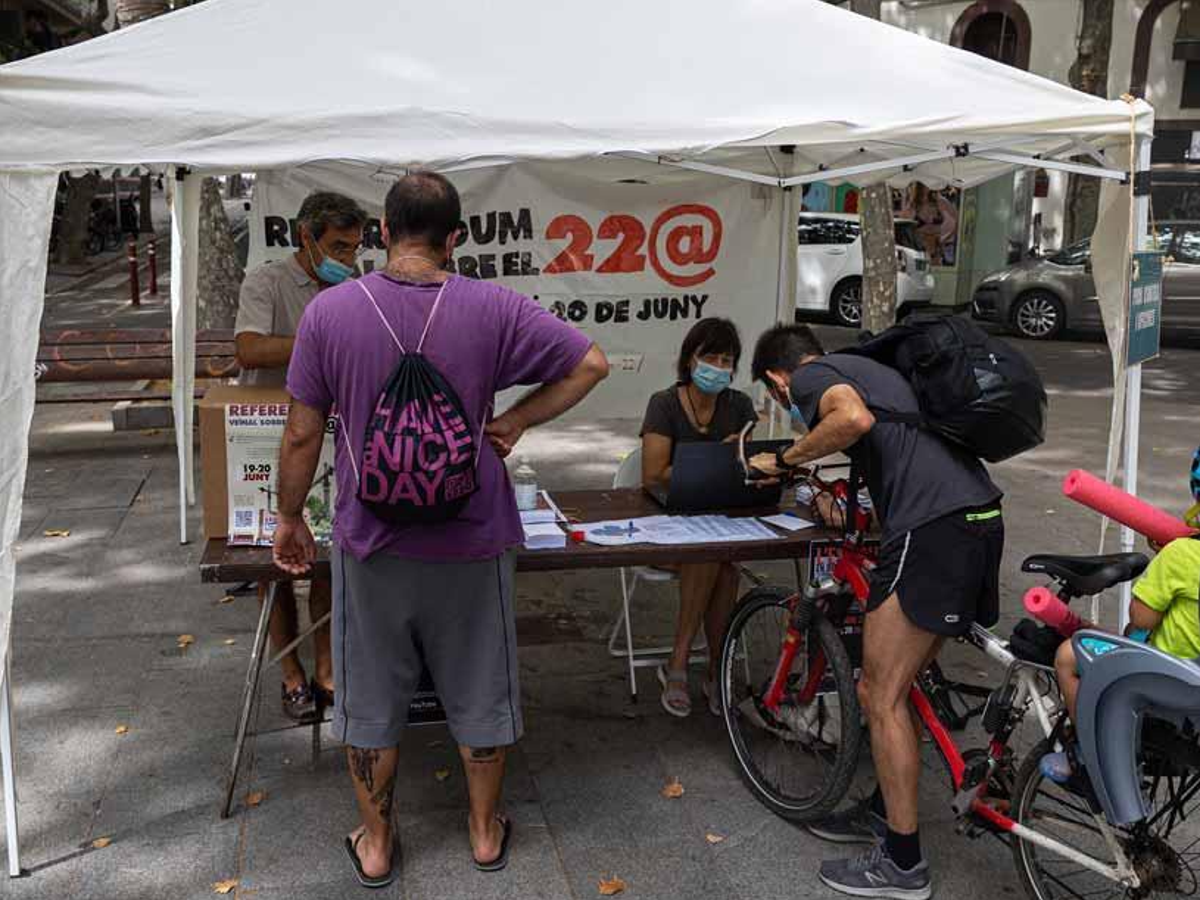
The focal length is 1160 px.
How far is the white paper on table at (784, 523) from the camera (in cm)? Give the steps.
Edges: (762, 519), (814, 524)
Actual size ≈ 18.2 cm
Size in pixels = sqrt((814 - 762)^2 + (524 - 519)^2) = 52 px
Depth = focal length * actual size / size in pixels = 1160 * 18.2 / 52 = 406.0 cm
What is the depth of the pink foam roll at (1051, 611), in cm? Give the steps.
Edges: (1026, 590), (1074, 633)
Actual size ≈ 16.2 cm
Size in pixels = sqrt((1074 - 1026)^2 + (633 - 590)^2) = 64 px
Depth = focal length * actual size / size in pixels = 1160 * 16.2 / 64 = 293.6 cm
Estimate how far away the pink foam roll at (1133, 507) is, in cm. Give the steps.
Edges: (1065, 475), (1188, 535)
Actual size ≈ 33.9 cm
Size in pixels = sqrt((1188 - 1065)^2 + (535 - 475)^2) = 137 px
Depth = focal length * actual size / size in pixels = 1160 * 33.9 / 137 = 287.0 cm
